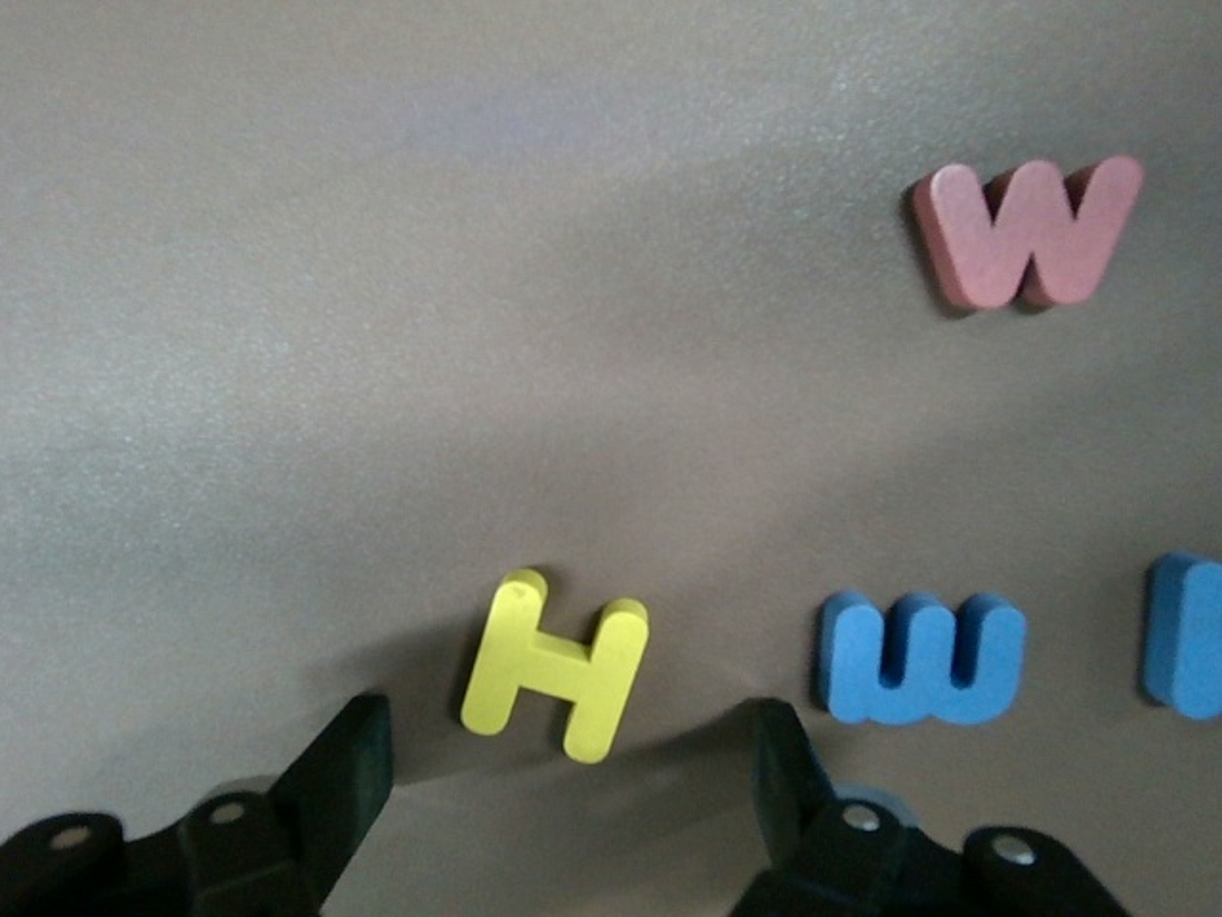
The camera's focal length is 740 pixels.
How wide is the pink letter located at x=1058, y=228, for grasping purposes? approximately 1.3 inches
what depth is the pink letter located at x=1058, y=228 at approximately 4.9 inches
